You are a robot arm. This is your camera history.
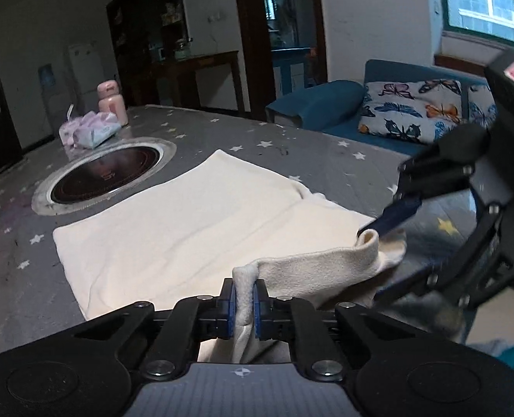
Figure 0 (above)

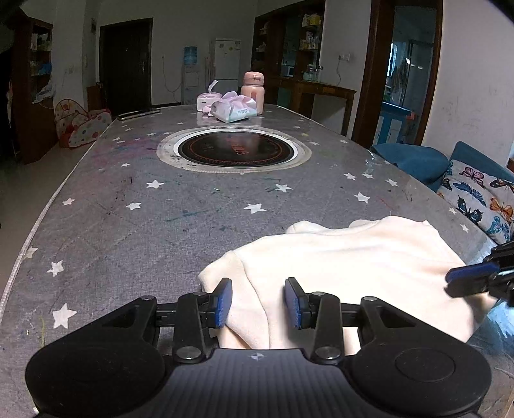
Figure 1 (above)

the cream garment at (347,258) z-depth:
7.0 in
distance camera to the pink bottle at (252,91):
27.4 in
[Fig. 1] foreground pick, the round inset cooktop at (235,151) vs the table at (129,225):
the table
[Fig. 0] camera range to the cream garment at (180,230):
12.0 in
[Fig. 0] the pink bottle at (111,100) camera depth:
28.8 in
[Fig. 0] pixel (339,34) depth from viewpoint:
67.2 in
